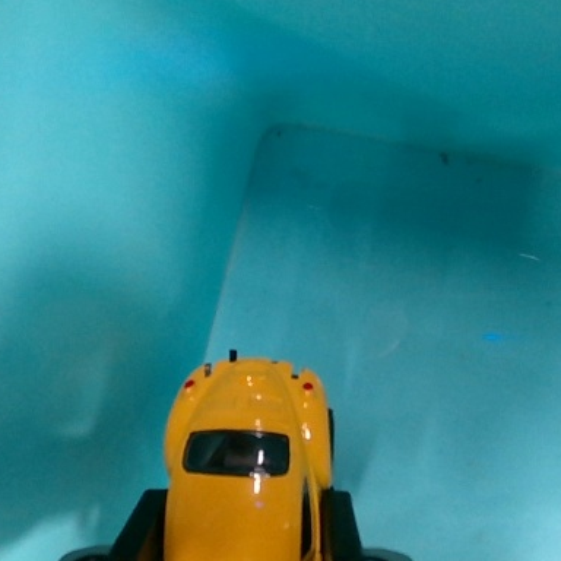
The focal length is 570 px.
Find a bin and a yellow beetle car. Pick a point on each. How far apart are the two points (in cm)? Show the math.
Bin: at (450, 187), depth ≈ 17.3 cm
Yellow beetle car: at (249, 425), depth ≈ 13.5 cm
Gap in the image plane ≈ 8.8 cm
Depth gap = 17.3 − 13.5 = 3.8 cm
Distance = √(gap in the image plane² + depth gap²) = √(8.8² + 3.8²) = 9.6 cm
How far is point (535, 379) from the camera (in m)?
0.164
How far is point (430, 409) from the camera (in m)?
0.175
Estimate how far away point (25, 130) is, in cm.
12.3
